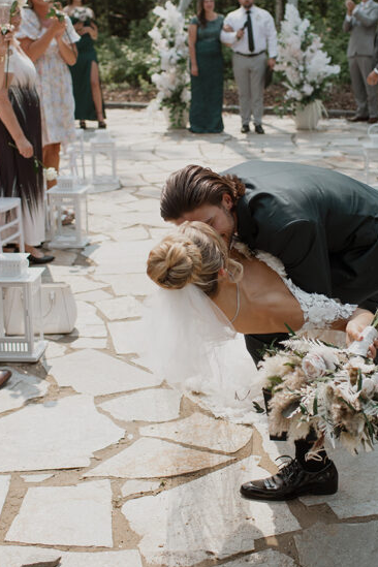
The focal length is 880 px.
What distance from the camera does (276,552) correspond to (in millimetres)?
3206

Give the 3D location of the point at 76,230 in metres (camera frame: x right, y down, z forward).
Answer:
(-0.91, -0.43, 7.17)

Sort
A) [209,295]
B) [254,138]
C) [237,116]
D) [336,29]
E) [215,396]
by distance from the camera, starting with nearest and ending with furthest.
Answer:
[209,295]
[215,396]
[254,138]
[237,116]
[336,29]

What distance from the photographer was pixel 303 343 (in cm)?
281

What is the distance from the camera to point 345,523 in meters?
3.34

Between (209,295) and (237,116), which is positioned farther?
(237,116)

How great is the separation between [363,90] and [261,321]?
10766mm

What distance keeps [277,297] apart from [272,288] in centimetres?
4

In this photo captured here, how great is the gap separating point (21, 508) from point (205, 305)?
1304mm

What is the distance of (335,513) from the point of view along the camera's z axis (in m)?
3.40

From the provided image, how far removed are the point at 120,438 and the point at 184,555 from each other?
95 cm

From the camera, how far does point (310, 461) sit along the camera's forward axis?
347 cm

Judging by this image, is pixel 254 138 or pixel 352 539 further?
pixel 254 138

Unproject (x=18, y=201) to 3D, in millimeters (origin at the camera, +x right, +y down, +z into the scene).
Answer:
(-1189, -573, 6180)

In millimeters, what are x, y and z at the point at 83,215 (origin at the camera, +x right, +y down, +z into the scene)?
(-939, -610, 7852)

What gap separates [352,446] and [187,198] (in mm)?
957

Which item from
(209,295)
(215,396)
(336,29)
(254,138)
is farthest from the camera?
(336,29)

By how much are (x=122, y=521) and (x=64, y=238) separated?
4.10 metres

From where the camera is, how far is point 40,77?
7757 mm

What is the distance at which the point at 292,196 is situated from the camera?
120 inches

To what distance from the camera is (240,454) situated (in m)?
3.89

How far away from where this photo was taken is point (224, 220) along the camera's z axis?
9.60 feet

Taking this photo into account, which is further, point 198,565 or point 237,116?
point 237,116
